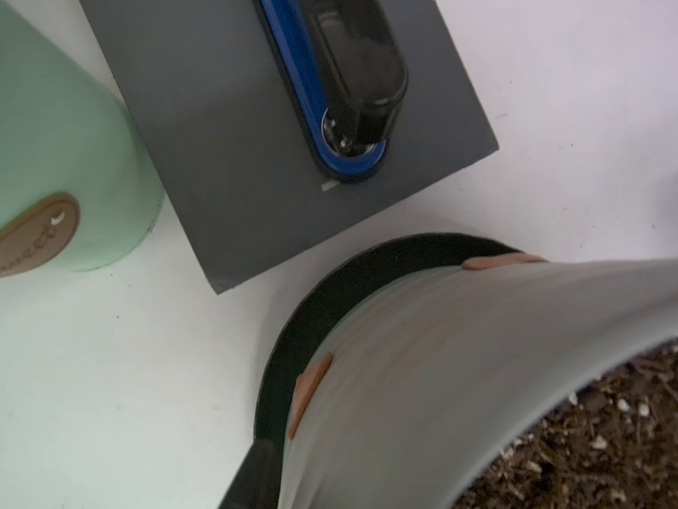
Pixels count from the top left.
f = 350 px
[request] Pick the farther one: the surface at column 93, row 420 or the surface at column 186, row 221.
1. the surface at column 93, row 420
2. the surface at column 186, row 221
[reply] 1
[request] Pick the farther one: the surface at column 75, row 442 or the surface at column 583, row 157.
1. the surface at column 583, row 157
2. the surface at column 75, row 442
[reply] 1
[request] Find the depth of the surface at column 33, row 461.
1. 20.0 centimeters
2. 45.7 centimeters
3. 30.2 centimeters
[reply] 1
[request] depth of the surface at column 196, row 474
1. 12.0 centimeters
2. 21.1 centimeters
[reply] 2
[request] How much distance separates the camera from the surface at column 163, row 417?
1. 20.9 centimeters
2. 5.1 centimeters
3. 10.3 centimeters
[reply] 1
[request] From the surface at column 583, row 157, how far is the surface at column 196, row 474?
1. 47.7 centimeters
2. 31.6 centimeters
[reply] 2
